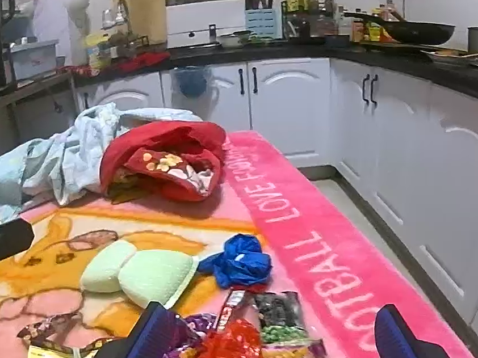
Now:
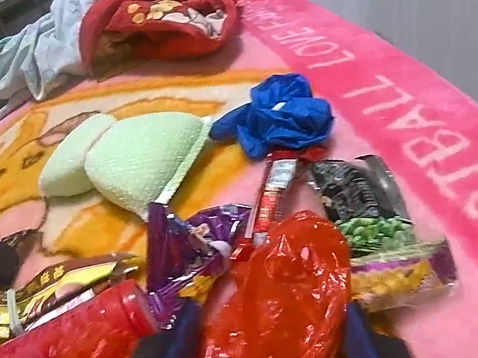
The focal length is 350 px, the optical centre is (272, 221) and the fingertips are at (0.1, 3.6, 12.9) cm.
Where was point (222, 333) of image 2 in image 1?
out of view
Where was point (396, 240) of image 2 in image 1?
[293, 337]
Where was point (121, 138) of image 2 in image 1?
[142, 264]
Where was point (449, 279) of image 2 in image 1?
out of view
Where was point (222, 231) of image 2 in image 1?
[202, 327]
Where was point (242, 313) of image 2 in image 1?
out of view
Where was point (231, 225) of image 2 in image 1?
[207, 324]
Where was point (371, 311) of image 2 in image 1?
out of view
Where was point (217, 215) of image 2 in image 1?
[200, 318]
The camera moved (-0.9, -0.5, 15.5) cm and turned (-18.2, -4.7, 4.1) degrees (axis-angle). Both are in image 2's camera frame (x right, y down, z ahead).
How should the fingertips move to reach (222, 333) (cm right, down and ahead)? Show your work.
Match in image 1: out of view, so can't triangulate
Depth ≈ 11.1 cm
Right of the camera = (x - centre x) * depth / focal length = (222 - 272) * 11.1 / 350 = -1.6 cm
Down from the camera = (y - centre y) * depth / focal length = (333 - 221) * 11.1 / 350 = 3.6 cm
From the fingertips = (right, down, depth) - fingertips = (-1.6, 3.6, 11.1) - (0.1, 3.6, 12.9) = (-1.7, 0.0, -1.8) cm
Between the fingers? yes
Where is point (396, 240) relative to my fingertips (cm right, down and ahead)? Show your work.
Match in image 1: (293, 337)
Lens distortion: small
Without the rotation = (293, 337) rotated by (18.2, 4.7, -4.1) degrees = (324, 220)
Shift in x = 324 - 396 = -72 px
Pixels from centre = 324 - 272 = 52 px
Depth = (focal length * move right - pixels from centre * move ahead) / shift = (350 * (-0.9) - 52 * 15.5) / (-72) = (-315 - 806) / (-72) = -1121 / (-72) = 15.6 cm
Right of the camera ≈ 5.8 cm
Down from the camera ≈ 0.9 cm
From the fingertips = (right, down, depth) - fingertips = (5.8, 0.9, 15.6) - (0.1, 3.6, 12.9) = (5.7, -2.7, 2.7) cm
Between the fingers? no
